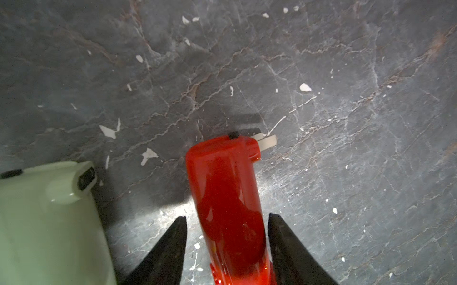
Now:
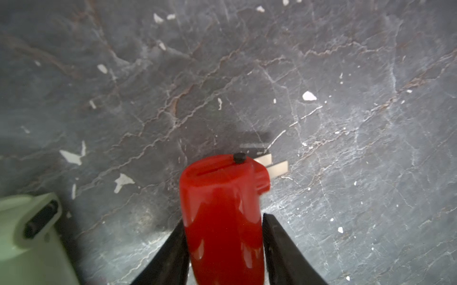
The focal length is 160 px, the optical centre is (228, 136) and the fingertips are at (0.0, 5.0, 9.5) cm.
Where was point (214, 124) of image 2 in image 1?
[226, 108]
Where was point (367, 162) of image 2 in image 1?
[356, 148]
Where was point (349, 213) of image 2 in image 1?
[341, 194]
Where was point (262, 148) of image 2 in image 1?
[266, 131]
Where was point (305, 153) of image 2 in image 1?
[303, 137]
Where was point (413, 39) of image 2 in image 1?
[390, 43]
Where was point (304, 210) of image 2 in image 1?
[302, 190]
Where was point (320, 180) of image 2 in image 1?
[316, 162]
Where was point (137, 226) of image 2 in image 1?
[158, 197]
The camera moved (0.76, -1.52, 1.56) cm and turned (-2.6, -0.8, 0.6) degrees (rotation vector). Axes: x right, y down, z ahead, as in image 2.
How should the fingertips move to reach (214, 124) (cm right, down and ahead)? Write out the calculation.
In image 1: (226, 108)
Lens distortion: small
Without the rotation = (226, 108) rotated by (2.6, 0.8, -0.6) degrees = (228, 100)
Shift in y = 100 - 124 = -24 px
Pixels from centre = 100 - 136 = -36 px
Depth = (focal length * move down - pixels from centre * move ahead) / shift = (160 * (-1.52) - (-36) * 1.56) / (-24) = (-243.2 - (-56.16)) / (-24) = -187.04 / (-24) = 7.8 cm
Right of the camera = (x - centre x) * depth / focal length = (214 - 228) * 7.8 / 160 = -0.7 cm
Down from the camera = (y - centre y) * depth / focal length = (124 - 136) * 7.8 / 160 = -0.6 cm
From the fingertips = (right, down, depth) - fingertips = (-0.7, -0.6, 7.8) - (0.0, 5.0, 9.5) = (-0.7, -5.6, -1.7) cm
Between the fingers? no
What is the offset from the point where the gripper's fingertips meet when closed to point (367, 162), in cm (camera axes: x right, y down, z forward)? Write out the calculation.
In image 1: (356, 148)
Lens distortion: small
Without the rotation = (356, 148) rotated by (2.6, 0.8, -0.6) degrees = (359, 139)
Shift in y = 139 - 162 = -23 px
Pixels from centre = 139 - 136 = 3 px
Depth = (focal length * move down - pixels from centre * move ahead) / shift = (160 * (-1.52) - 3 * 1.56) / (-23) = (-243.2 - 4.68) / (-23) = -247.88 / (-23) = 10.8 cm
Right of the camera = (x - centre x) * depth / focal length = (367 - 228) * 10.8 / 160 = 9.4 cm
Down from the camera = (y - centre y) * depth / focal length = (162 - 136) * 10.8 / 160 = 1.8 cm
From the fingertips = (right, down, depth) - fingertips = (9.4, 1.8, 10.8) - (0.0, 5.0, 9.5) = (9.4, -3.2, 1.3) cm
Between the fingers? no
